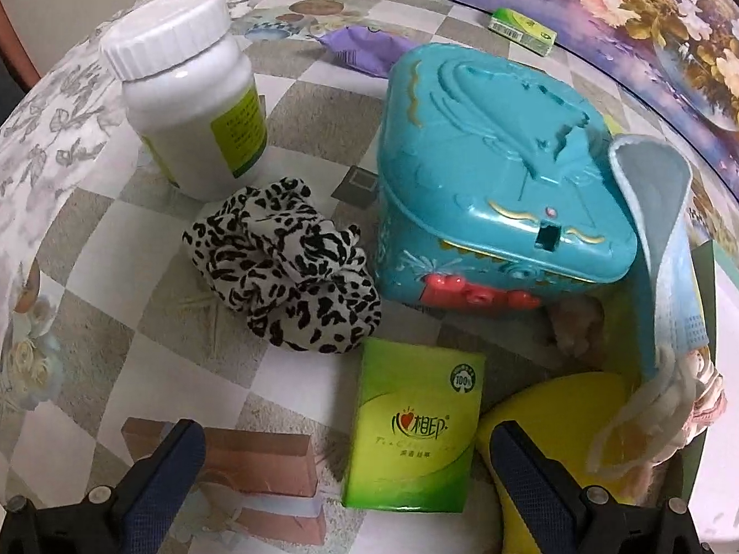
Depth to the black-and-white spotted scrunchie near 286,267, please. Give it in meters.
0.112
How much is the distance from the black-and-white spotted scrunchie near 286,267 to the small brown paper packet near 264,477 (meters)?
0.089
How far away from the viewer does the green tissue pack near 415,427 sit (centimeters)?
11.5
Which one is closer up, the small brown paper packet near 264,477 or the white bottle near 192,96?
white bottle
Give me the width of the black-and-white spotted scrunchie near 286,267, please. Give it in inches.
1.9
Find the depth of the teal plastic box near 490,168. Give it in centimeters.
6.8
